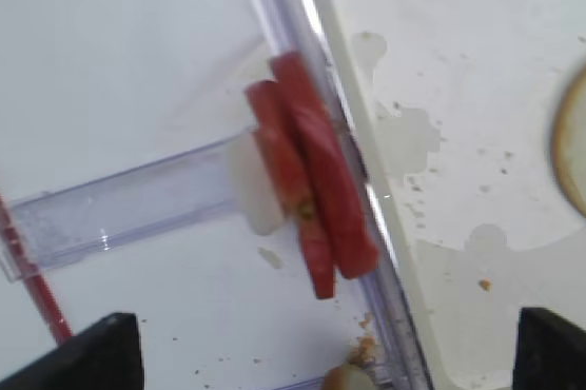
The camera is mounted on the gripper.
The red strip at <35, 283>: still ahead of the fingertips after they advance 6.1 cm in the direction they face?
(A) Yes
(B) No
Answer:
(A) Yes
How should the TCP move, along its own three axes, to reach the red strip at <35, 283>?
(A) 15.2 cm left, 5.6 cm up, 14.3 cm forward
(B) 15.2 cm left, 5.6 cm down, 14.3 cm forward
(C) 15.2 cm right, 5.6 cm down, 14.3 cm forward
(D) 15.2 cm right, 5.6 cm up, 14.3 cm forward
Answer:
(B) 15.2 cm left, 5.6 cm down, 14.3 cm forward
